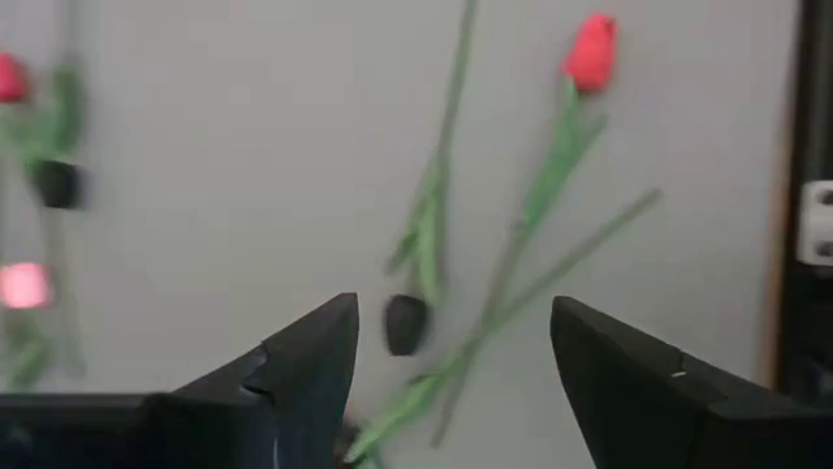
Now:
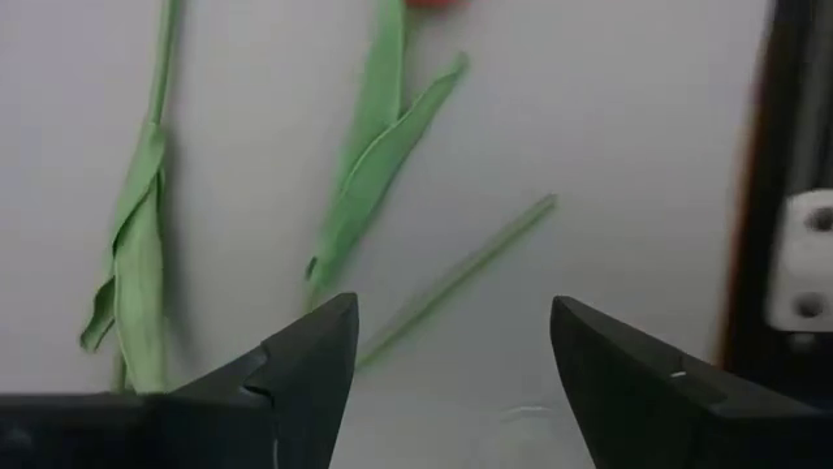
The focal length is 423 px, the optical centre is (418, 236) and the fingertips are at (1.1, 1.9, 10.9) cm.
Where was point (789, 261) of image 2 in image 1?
[808, 221]
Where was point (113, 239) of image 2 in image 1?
[418, 211]
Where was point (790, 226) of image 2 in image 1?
[807, 200]
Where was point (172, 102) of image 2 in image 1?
[447, 146]
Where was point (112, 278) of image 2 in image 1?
[414, 231]
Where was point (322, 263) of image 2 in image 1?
[522, 225]
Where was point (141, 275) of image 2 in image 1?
[429, 232]
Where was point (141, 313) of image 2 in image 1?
[427, 247]
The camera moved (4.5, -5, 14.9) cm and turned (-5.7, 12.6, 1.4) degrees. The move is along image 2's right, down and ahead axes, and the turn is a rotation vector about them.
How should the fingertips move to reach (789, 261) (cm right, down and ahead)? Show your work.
In image 1: (808, 221)
Lens distortion: small
Corrected for the turn = (808, 221) rotated by (5.7, -12.6, -1.4) degrees = (664, 177)
Disparity in x = 664 − 789 = -125 px
Pixels from centre = 664 − 418 = 246 px
Depth = (focal length × move right − pixels from centre × move ahead) / disparity = (423 × 4.5 − 246 × 14.9) / (-125) = (1903.5 − 3665.4) / (-125) = -1761.9 / (-125) = 14.1 cm
Right of the camera = (x − centre x) × depth / focal length = (789 − 418) × 14.1 / 423 = 12.4 cm
Down from the camera = (y − centre y) × depth / focal length = (261 − 236) × 14.1 / 423 = 0.8 cm
From the fingertips = (right, down, depth) − fingertips = (12.4, 0.8, 14.1) − (1.1, 1.9, 10.9) = (11.3, -1.1, 3.2) cm
Between the fingers? no
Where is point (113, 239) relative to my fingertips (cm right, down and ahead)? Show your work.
In image 1: (418, 211)
Lens distortion: small
Corrected for the turn = (418, 211) rotated by (5.7, -12.6, -1.4) degrees = (322, 168)
Disparity in x = 322 − 113 = 209 px
Pixels from centre = 322 − 418 = -96 px
Depth = (focal length × move right − pixels from centre × move ahead) / disparity = (423 × 4.5 − (-96) × 14.9) / 209 = (1903.5 − (-1430.4)) / 209 = 3333.9 / 209 = 16.0 cm
Right of the camera = (x − centre x) × depth / focal length = (113 − 418) × 16.0 / 423 = -11.5 cm
Down from the camera = (y − centre y) × depth / focal length = (239 − 236) × 16.0 / 423 = 0.1 cm
From the fingertips = (right, down, depth) − fingertips = (-11.5, 0.1, 16.0) − (1.1, 1.9, 10.9) = (-12.6, -1.8, 5.1) cm
Between the fingers? no
